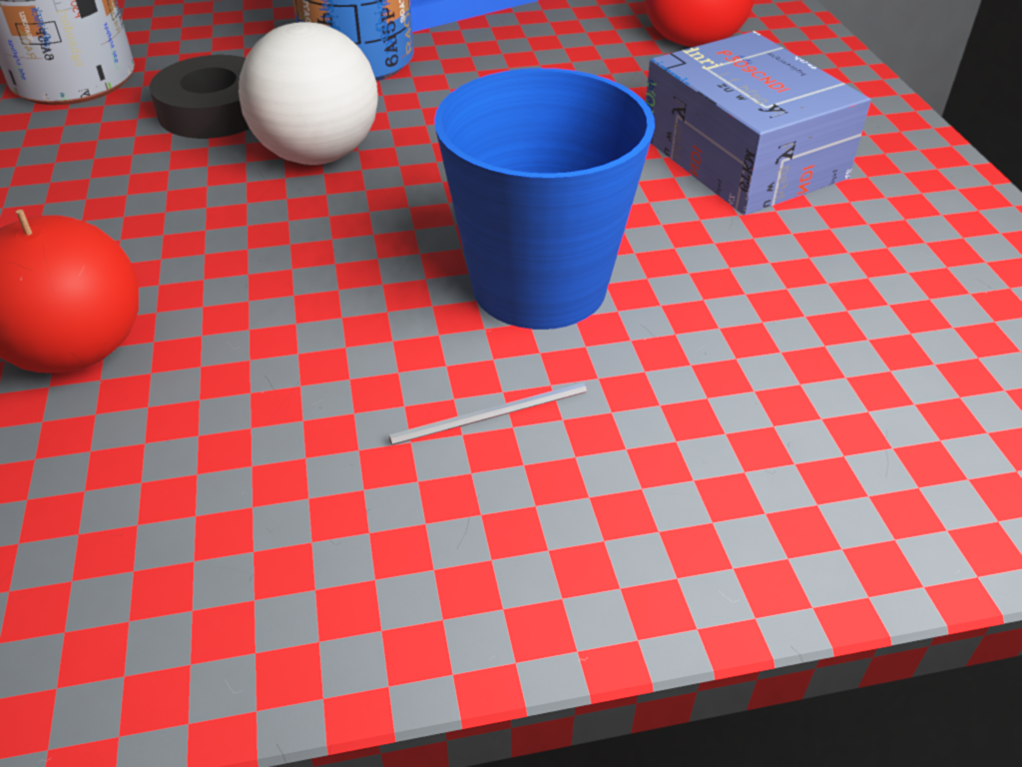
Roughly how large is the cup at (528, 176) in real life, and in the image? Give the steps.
Real size: about 11.1 cm
Edges: (488, 314), (560, 68)
Apparent size = sqrt((560 - 488)^2 + (314 - 68)^2) = 256 px
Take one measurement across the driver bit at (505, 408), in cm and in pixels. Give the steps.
Real size: about 8.3 cm
Edges: (389, 440), (585, 387)
Apparent size = sqrt((585 - 389)^2 + (440 - 387)^2) = 203 px
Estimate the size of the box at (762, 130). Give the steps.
Real size: about 12.1 cm
Edges: (649, 65), (846, 179)
Apparent size = sqrt((846 - 649)^2 + (179 - 65)^2) = 228 px
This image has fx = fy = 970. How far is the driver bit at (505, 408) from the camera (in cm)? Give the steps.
Depth = focal length * real size / apparent size = 970 * 8.3 / 203 = 39.7 cm
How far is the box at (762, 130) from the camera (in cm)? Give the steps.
Depth = focal length * real size / apparent size = 970 * 12.1 / 228 = 51.5 cm
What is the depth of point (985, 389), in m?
0.403
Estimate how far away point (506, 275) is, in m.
0.407
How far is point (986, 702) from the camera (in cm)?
105.9
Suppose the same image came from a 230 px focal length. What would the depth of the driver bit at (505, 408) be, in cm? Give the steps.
Depth = focal length * real size / apparent size = 230 * 8.3 / 203 = 9.4 cm
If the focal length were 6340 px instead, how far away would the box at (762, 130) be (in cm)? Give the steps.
Depth = focal length * real size / apparent size = 6340 * 12.1 / 228 = 336.5 cm
